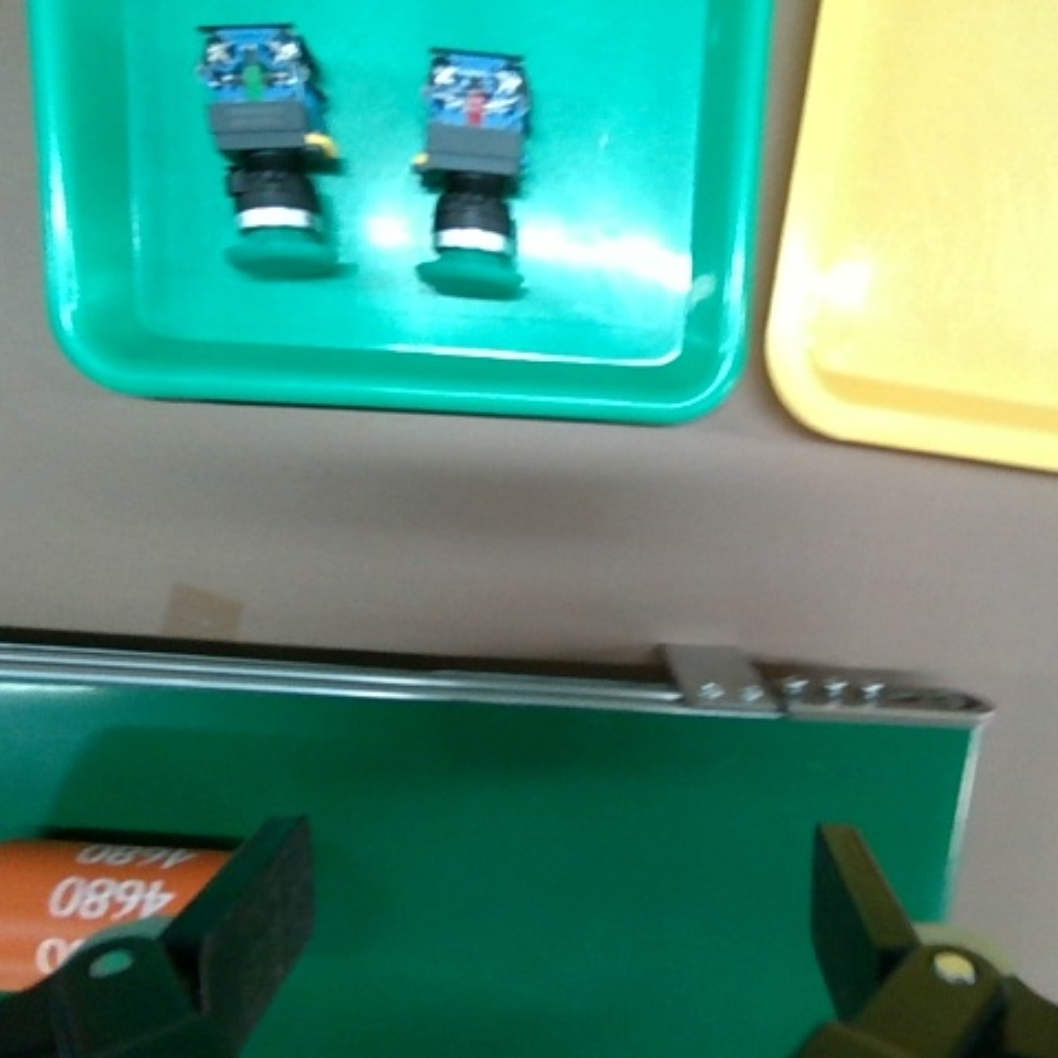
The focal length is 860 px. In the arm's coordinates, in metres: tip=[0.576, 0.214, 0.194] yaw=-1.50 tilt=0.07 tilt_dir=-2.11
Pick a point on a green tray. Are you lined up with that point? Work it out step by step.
Green tray: at (638, 203)
Where the gripper would land: (569, 601)
Offset right in the image ~ 0.029 m
Offset up in the image ~ 0.159 m
Image right, in the arm's axes = (cos(yaw), sin(yaw)) = (cos(-1.50), sin(-1.50)) = (0.071, -0.997)
Image up, in the arm's axes = (-sin(yaw), cos(yaw)) = (0.997, 0.071)
Move = offset right * image right + offset up * image up = 0.029 * (0.071, -0.997) + 0.159 * (0.997, 0.071) = (0.161, -0.018) m
New position = tip + move = (0.576, 0.214) + (0.161, -0.018) = (0.737, 0.196) m
Distance to move = sqrt(0.161**2 + (-0.018)**2) = 0.162 m
Lined up (within 0.02 m)? 0.162 >= 0.02, so no
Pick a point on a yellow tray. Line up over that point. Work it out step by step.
Yellow tray: at (1054, 252)
Where the gripper would land: (569, 601)
Offset right in the image ~ 0.200 m
Offset up in the image ~ 0.142 m
Image right, in the arm's axes = (cos(yaw), sin(yaw)) = (cos(-1.50), sin(-1.50)) = (0.071, -0.997)
Image up, in the arm's axes = (-sin(yaw), cos(yaw)) = (0.997, 0.071)
Move = offset right * image right + offset up * image up = 0.200 * (0.071, -0.997) + 0.142 * (0.997, 0.071) = (0.156, -0.189) m
New position = tip + move = (0.576, 0.214) + (0.156, -0.189) = (0.732, 0.025) m
Distance to move = sqrt(0.156**2 + (-0.189)**2) = 0.245 m
Lined up already (within 0.02 m)? 0.245 >= 0.02, so no
